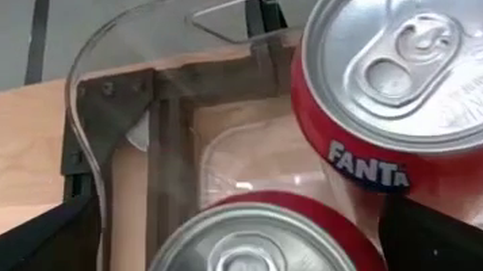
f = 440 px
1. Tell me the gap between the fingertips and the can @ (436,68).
5.9 cm.
